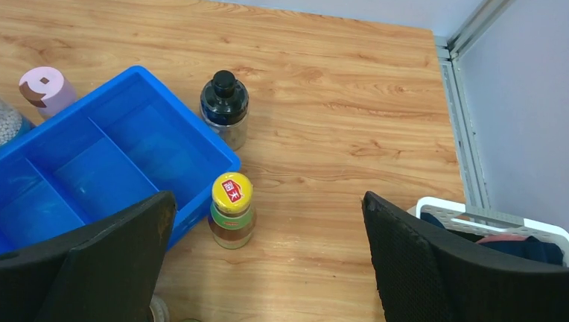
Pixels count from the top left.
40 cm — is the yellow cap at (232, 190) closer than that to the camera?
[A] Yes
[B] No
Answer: A
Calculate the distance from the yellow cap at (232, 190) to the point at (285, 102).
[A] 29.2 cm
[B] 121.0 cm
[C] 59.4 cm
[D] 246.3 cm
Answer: A
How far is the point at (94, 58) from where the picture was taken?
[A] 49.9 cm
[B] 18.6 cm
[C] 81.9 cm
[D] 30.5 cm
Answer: A
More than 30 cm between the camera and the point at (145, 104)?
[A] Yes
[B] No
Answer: A
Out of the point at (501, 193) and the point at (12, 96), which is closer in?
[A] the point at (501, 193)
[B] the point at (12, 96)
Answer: B
